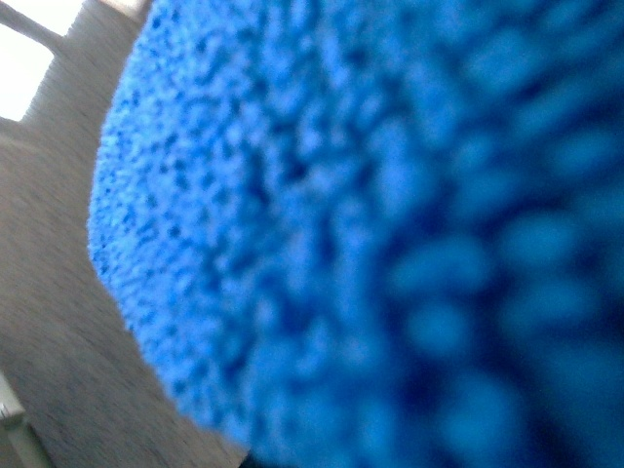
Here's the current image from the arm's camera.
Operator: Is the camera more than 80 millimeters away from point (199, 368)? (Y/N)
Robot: N.
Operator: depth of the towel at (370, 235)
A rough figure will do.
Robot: Approximately 37 millimeters.
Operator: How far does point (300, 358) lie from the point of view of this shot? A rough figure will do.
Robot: 53 millimeters or so.
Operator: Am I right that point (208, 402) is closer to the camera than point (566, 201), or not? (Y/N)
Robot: N.
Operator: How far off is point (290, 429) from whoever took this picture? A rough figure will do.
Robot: Close to 70 millimeters.
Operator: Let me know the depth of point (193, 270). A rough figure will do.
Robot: Estimated at 67 millimeters.
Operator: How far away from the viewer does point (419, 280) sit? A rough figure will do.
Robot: Looks like 33 millimeters.
